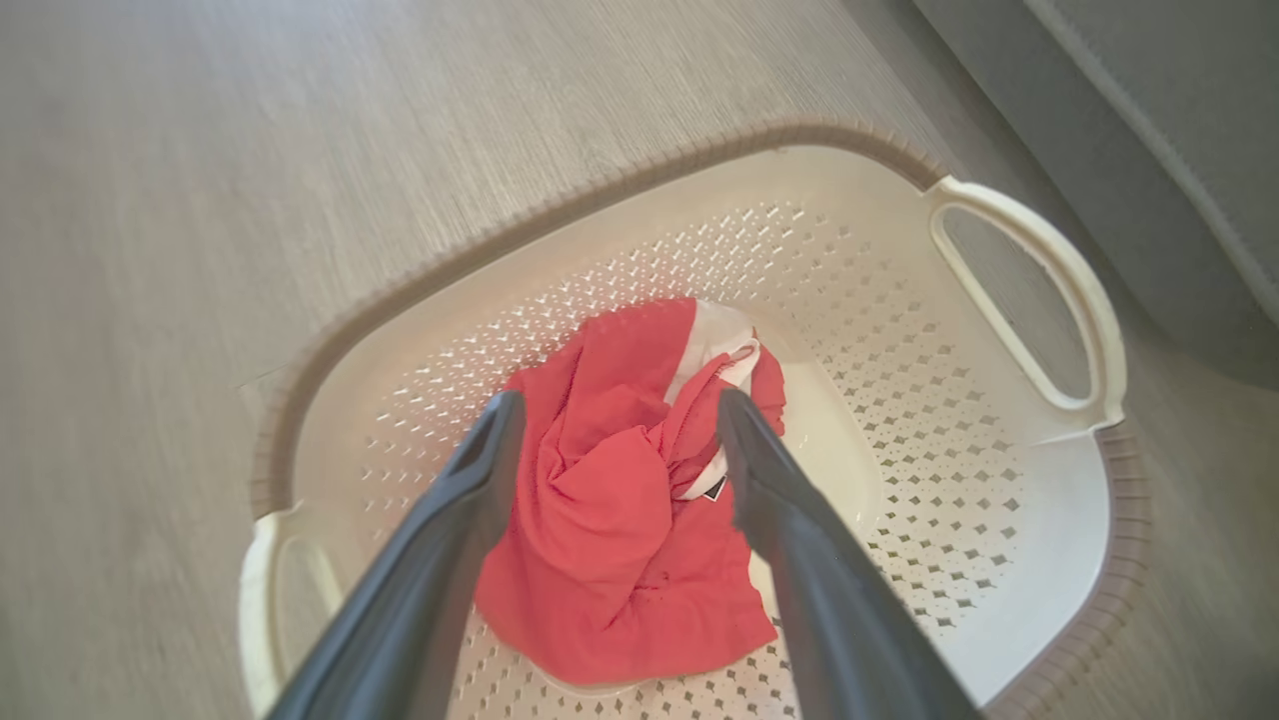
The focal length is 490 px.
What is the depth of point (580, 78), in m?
0.392
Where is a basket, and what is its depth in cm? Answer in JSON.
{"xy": [999, 560], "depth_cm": 20.8}
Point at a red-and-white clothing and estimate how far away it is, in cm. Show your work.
Pixel: (600, 560)
Endpoints: (623, 685), (639, 304)
Apparent span = √((639 − 623)² + (685 − 304)²) = 381 px
Real span ≈ 20.3 cm
Distance = focal length × real span / apparent span = 490 × 20.3 / 381 = 26.1 cm
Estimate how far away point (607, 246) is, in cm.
21.6
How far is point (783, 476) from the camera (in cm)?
8.0
